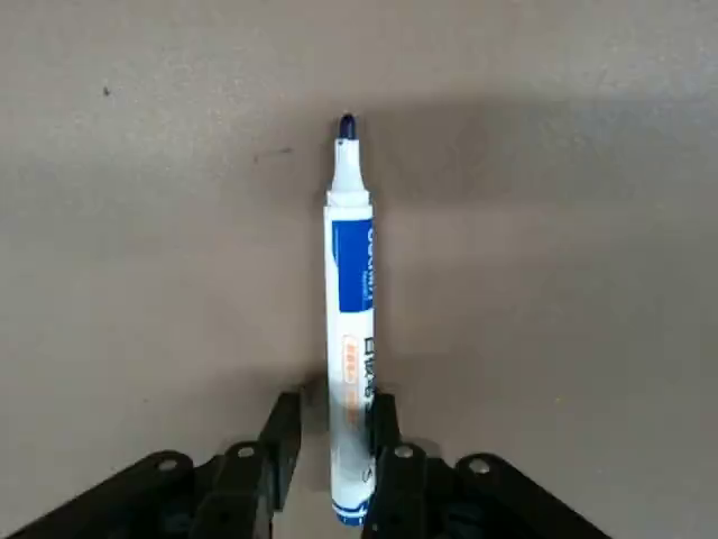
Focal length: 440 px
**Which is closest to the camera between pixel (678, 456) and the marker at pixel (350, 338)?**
the marker at pixel (350, 338)

